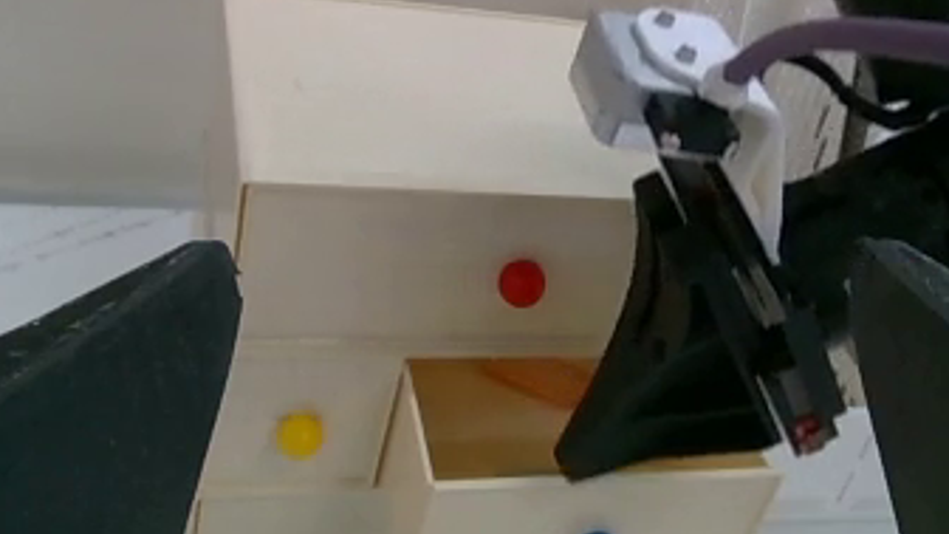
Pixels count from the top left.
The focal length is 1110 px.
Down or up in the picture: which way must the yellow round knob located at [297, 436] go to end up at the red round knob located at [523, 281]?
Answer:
up
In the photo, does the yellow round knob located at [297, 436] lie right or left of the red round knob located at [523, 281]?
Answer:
left
